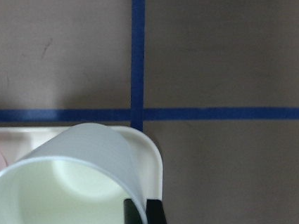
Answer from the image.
Q: What distance is the cup at (57, 206) from the camera at? Round it.
A: 21 centimeters.
Q: What distance is point (1, 90) from the camera at? Round it.
A: 24 centimeters.
Q: What distance is point (286, 133) from the camera at? Round it.
A: 28 centimeters.
Q: What distance is point (286, 203) from the camera at? Round it.
A: 29 centimeters.
Q: What distance is point (246, 216) from the camera at? Round it.
A: 29 centimeters.
Q: What distance is point (155, 22) from the camera at? Round it.
A: 25 centimeters.
Q: How far off is point (93, 190) from whoever took this picture? Round it.
A: 22 centimeters.
